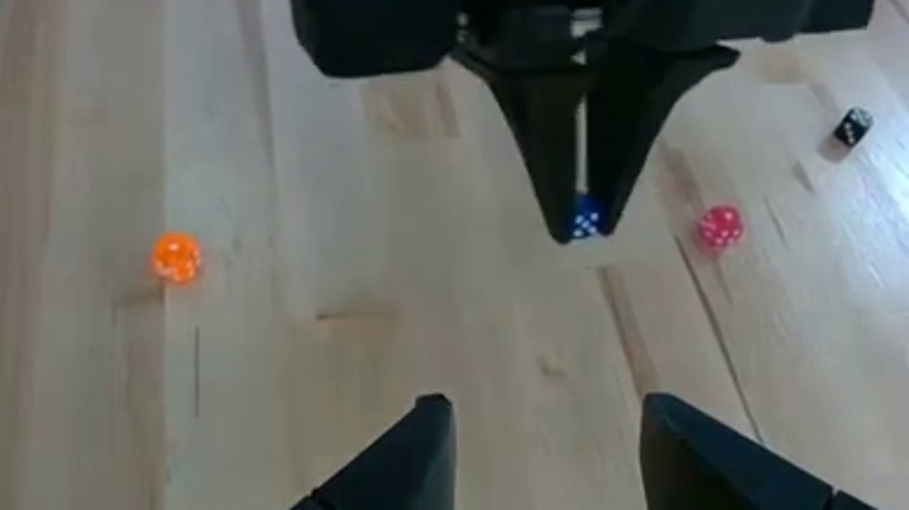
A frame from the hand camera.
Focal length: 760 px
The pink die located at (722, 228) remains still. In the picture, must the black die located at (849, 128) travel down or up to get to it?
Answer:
Down.
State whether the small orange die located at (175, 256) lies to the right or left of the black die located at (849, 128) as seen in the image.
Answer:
Left.
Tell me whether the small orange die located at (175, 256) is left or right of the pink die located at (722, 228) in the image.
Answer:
Left.
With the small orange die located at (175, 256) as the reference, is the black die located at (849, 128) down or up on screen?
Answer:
Up.
